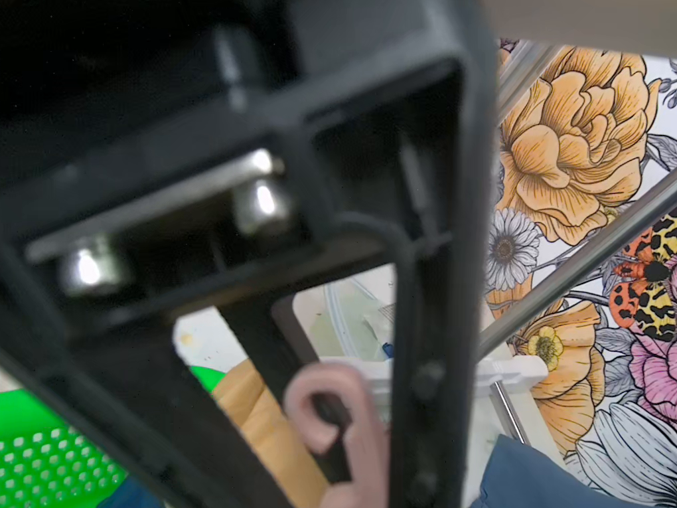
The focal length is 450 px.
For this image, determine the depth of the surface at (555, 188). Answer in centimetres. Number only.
63.9
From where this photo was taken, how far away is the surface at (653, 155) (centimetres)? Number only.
53.2
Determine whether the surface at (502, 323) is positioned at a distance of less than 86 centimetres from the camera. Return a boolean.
true
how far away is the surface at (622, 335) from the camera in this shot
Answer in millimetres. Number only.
527
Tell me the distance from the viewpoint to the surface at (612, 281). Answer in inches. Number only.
21.6
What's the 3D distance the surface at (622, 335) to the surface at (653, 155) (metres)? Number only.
0.213
